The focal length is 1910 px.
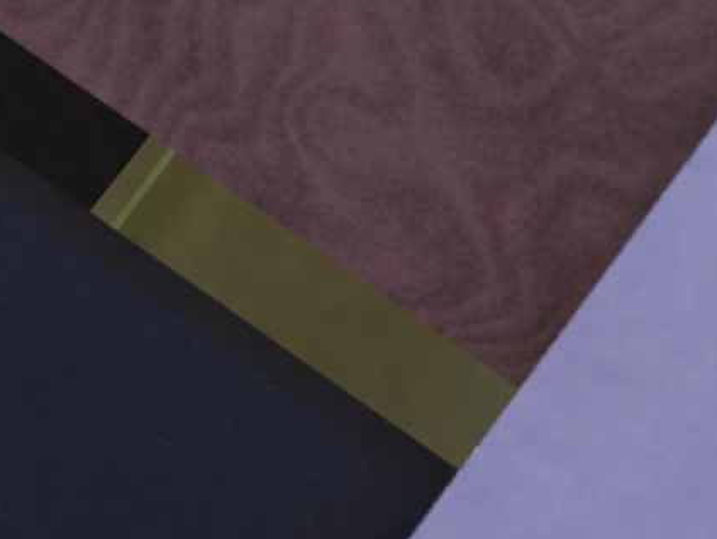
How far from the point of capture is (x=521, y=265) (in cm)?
24.7

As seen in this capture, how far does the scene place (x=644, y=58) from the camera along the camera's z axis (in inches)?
8.93

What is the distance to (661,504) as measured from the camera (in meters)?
0.244

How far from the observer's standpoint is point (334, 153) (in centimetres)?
25.0

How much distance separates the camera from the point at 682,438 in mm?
239

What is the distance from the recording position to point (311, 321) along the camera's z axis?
0.399 m

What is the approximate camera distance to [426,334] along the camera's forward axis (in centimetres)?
41.3

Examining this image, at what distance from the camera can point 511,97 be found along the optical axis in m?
0.236
